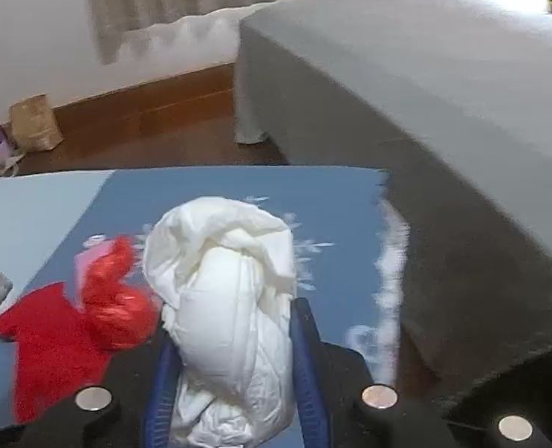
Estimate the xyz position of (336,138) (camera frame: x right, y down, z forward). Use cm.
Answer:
(13.8, -19.2, 101.8)

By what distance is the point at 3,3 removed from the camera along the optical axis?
1.665 metres

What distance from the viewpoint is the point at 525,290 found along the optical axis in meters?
0.487

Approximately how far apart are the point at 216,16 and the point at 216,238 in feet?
7.196

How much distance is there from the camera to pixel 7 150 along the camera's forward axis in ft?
6.330

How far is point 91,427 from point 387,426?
0.051 m

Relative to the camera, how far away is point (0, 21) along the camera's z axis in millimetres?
1707

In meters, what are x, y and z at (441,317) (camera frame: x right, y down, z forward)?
(0.276, 0.157, 0.713)

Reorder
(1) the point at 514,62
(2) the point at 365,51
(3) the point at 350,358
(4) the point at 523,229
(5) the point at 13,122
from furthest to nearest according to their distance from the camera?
(5) the point at 13,122
(2) the point at 365,51
(1) the point at 514,62
(4) the point at 523,229
(3) the point at 350,358

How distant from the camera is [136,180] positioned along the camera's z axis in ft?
1.738

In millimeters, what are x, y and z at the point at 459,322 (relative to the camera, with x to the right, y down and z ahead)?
(284, 153, 655)

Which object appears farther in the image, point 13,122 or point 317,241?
point 13,122

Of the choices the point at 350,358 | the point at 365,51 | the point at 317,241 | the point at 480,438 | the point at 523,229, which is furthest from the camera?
the point at 365,51

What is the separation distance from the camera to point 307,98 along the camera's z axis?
114.5 cm

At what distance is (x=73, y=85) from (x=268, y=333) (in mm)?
2264

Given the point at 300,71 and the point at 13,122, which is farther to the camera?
the point at 13,122

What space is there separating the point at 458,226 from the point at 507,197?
10.5 cm

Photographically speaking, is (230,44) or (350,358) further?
(230,44)

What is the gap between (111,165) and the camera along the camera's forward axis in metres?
1.834

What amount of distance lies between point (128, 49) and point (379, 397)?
223.6cm

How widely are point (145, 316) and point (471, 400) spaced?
0.220 metres

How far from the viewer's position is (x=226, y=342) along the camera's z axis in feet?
0.327

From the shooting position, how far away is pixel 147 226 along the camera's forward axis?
452mm
